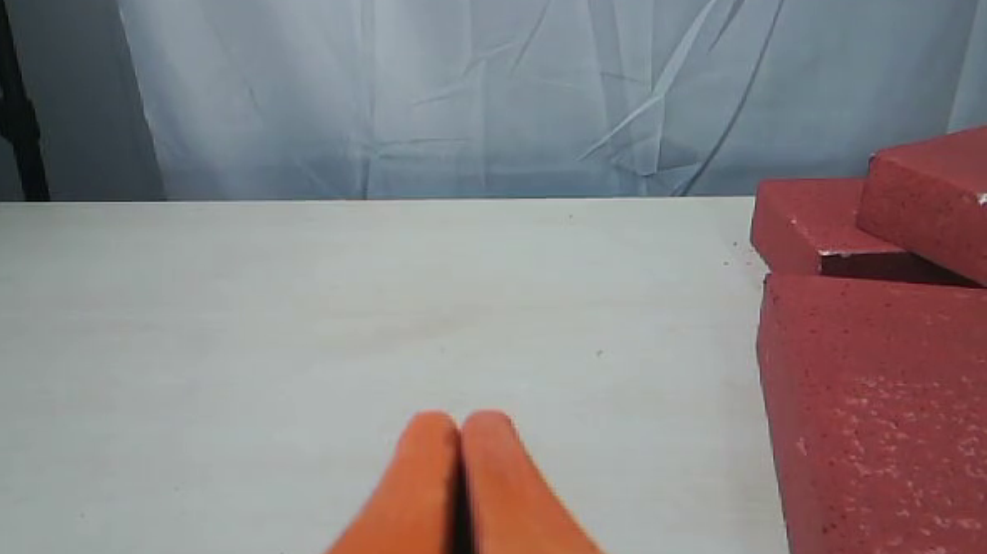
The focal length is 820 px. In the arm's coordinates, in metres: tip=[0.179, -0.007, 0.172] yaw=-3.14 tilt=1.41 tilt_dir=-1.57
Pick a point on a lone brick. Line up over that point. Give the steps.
Lone brick: pixel (880, 464)
Going straight down, the gripper lands: below the picture
Error right in the picture ~ 0.169 m
Error up in the picture ~ 0.156 m
Picture right, in the arm's axes = (cos(yaw), sin(yaw)) = (cos(-3.14), sin(-3.14)) = (-1.000, -0.002)
Picture up, in the arm's axes = (-sin(yaw), cos(yaw)) = (0.002, -1.000)
Move = error right * picture right + error up * picture up = 0.169 * (-1.000, -0.002) + 0.156 * (0.002, -1.000) = (-0.169, -0.156) m
New position = tip + move = (0.179, -0.007) + (-0.169, -0.156) = (0.010, -0.163) m
Length of the move = sqrt((-0.169)**2 + (-0.156)**2) = 0.230 m
Lined up to begin with (within 0.02 m)? 0.230 >= 0.02, so no
